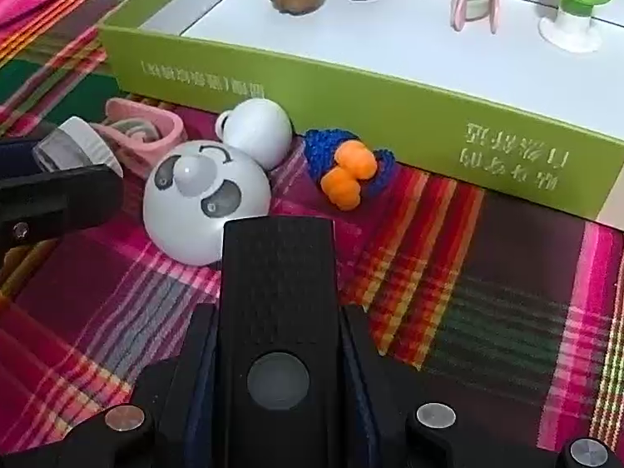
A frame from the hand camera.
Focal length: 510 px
Estimate the camera's range to the round grey button located at (277, 357). Roughly is fine. Tell me briefly.
Depth: 10 cm.
